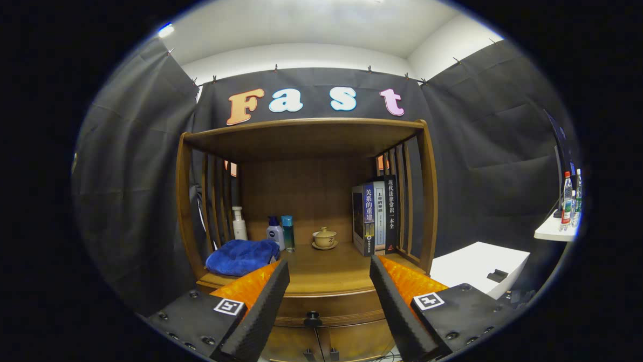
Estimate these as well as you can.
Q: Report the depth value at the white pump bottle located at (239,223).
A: Roughly 55.2 cm.
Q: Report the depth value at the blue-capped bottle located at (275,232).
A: Roughly 57.8 cm.
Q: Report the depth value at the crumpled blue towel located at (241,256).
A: Roughly 39.2 cm.
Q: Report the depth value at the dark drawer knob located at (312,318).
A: Roughly 27.9 cm.
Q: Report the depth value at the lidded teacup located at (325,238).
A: Roughly 57.1 cm.
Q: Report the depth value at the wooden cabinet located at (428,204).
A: Roughly 33.3 cm.
